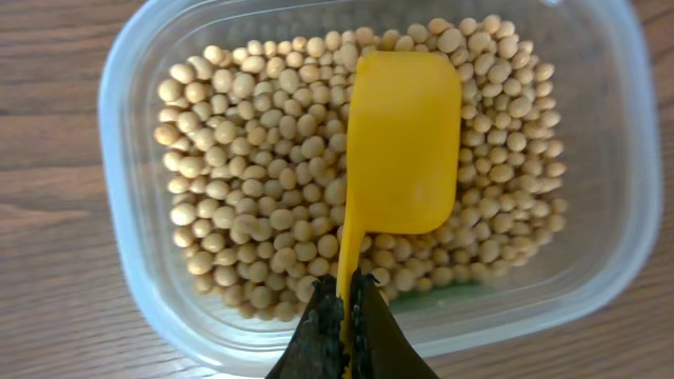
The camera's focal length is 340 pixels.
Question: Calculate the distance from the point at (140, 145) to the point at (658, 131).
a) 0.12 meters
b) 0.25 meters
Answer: b

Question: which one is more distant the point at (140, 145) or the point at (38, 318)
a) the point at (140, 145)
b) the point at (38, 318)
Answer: b

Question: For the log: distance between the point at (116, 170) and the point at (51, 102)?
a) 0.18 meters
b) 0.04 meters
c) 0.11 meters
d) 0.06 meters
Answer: c

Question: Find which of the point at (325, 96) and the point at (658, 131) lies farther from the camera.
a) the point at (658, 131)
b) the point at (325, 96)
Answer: a

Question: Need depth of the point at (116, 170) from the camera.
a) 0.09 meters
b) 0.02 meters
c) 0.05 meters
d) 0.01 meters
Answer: a

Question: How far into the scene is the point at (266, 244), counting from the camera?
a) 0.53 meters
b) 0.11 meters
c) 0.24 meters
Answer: b

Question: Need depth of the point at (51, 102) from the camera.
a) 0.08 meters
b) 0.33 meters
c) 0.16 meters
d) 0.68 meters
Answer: c

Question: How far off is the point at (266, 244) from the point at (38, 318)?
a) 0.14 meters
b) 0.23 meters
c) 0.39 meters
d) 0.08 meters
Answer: a

